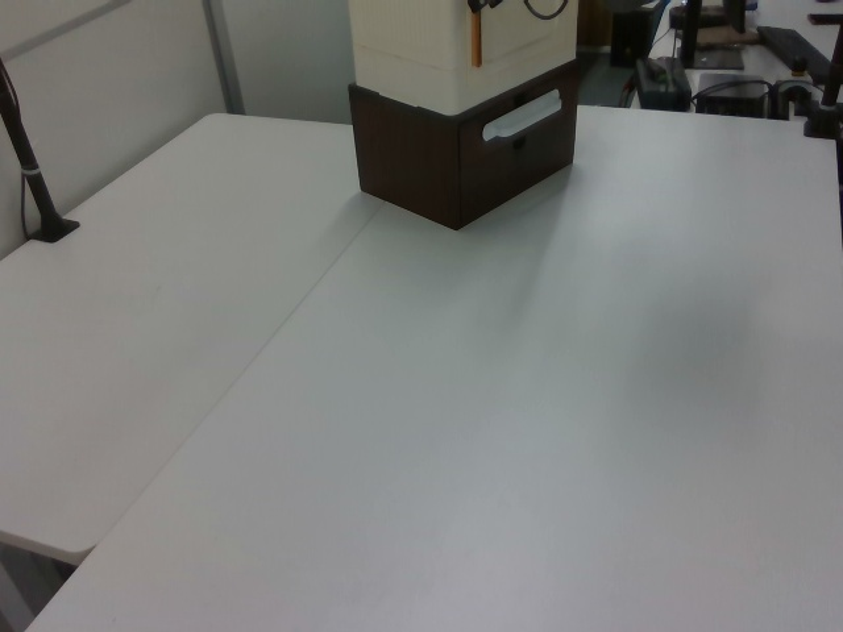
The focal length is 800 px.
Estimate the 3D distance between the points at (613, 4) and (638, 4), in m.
0.03
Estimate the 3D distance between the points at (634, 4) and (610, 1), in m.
0.03
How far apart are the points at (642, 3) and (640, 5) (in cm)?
0.6
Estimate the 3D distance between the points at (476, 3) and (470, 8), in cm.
1.4
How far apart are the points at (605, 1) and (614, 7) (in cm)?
1.3
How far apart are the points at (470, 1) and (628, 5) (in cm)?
30.2
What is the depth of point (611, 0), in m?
0.97
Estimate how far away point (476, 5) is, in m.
1.20
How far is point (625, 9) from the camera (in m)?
0.98
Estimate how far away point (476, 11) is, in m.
1.21
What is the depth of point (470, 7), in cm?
120.3
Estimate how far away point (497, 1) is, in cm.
123.5
